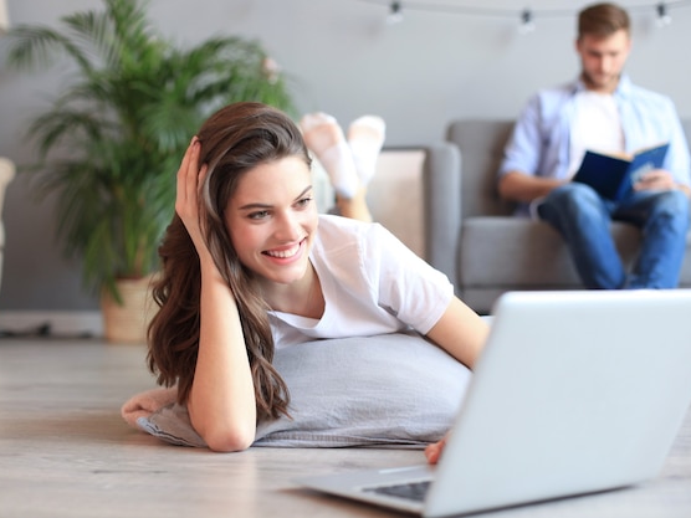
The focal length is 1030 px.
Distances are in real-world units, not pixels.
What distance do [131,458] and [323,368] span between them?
0.35m

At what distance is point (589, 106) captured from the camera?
3.67 m

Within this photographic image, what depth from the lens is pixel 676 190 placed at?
323 centimetres

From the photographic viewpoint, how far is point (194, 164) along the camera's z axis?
1.51 m

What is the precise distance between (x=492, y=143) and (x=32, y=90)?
2128mm

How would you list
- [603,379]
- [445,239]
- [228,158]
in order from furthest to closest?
[445,239], [228,158], [603,379]

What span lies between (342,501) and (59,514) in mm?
307

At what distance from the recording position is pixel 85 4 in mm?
4621

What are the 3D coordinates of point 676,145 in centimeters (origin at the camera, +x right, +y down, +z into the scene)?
(117, -40, 364)

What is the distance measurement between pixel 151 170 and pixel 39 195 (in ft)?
2.63

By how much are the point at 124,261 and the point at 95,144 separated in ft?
2.00

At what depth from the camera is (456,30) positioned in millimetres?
4281

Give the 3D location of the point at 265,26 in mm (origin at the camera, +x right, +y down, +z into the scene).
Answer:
(-346, -1004, 4443)

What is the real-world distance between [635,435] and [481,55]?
3.32 metres

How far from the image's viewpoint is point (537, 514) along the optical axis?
42.1 inches

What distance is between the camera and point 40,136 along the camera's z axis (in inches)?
182

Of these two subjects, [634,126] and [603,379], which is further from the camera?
[634,126]

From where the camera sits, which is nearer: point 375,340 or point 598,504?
point 598,504

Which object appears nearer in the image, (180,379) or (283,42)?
(180,379)

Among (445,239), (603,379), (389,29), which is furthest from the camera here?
(389,29)

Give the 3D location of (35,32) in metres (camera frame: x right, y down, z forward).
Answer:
(-1.31, -0.96, 4.33)

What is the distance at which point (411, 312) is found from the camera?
5.32 ft

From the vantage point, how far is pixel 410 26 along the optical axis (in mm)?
4307
